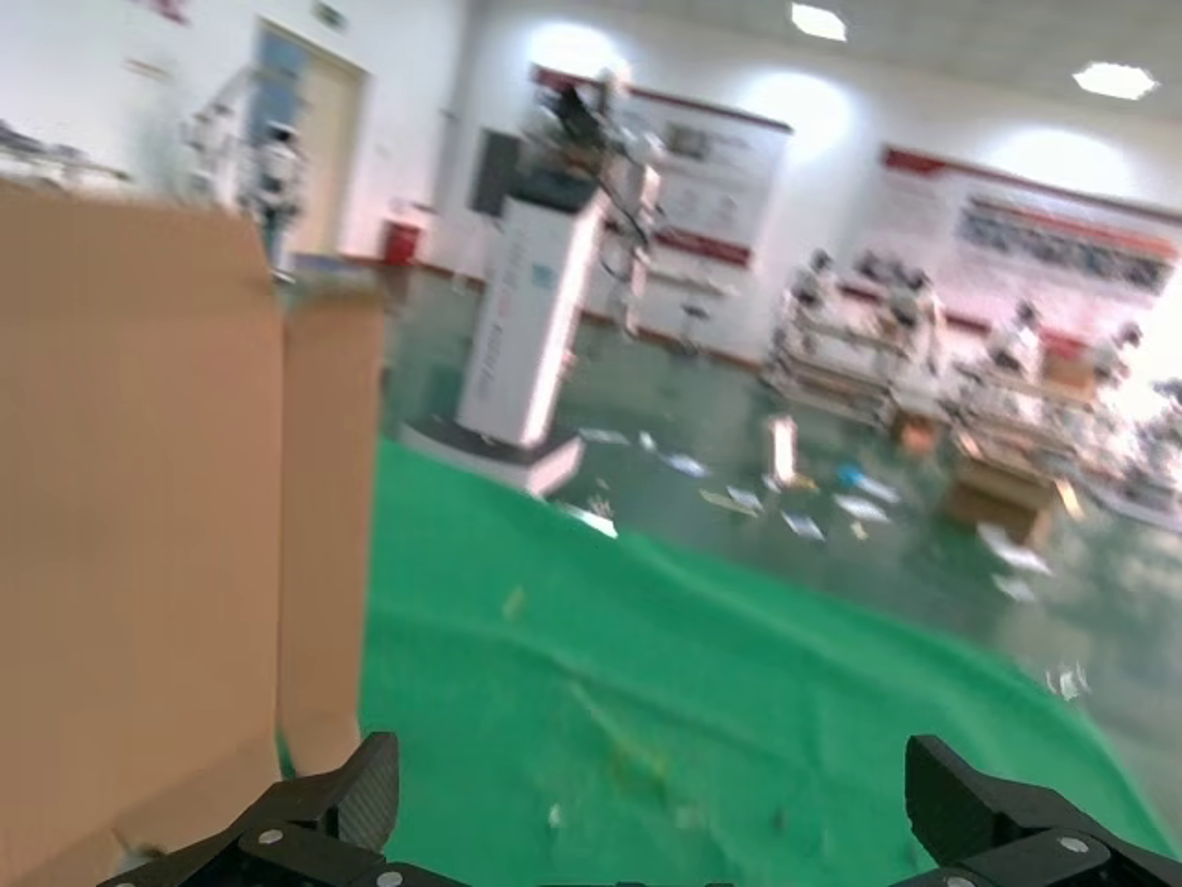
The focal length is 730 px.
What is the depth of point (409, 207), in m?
7.542
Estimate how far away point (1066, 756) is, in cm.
61.9
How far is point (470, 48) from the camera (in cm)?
723.6
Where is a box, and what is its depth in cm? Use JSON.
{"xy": [1000, 490], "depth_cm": 416.9}
